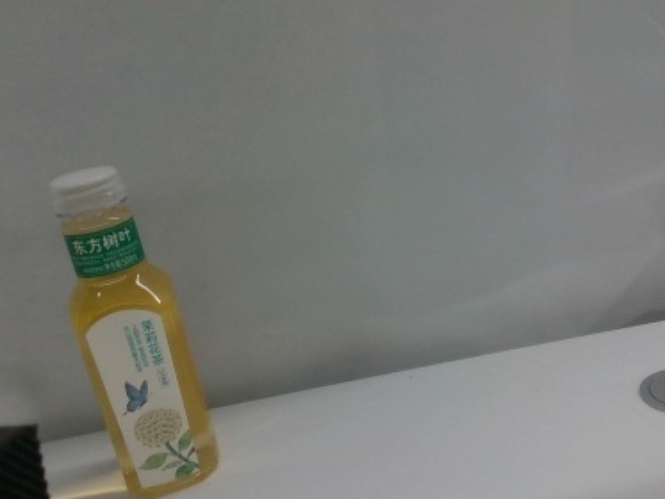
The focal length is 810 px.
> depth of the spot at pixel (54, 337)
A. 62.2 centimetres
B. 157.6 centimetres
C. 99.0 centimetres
A
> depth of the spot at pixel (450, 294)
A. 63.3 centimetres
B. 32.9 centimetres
A
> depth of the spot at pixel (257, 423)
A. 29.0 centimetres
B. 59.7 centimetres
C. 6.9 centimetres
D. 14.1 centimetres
B
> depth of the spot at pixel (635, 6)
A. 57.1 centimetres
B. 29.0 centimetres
A
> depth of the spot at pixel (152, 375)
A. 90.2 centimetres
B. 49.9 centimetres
B
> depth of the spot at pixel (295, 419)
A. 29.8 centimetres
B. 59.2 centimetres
B
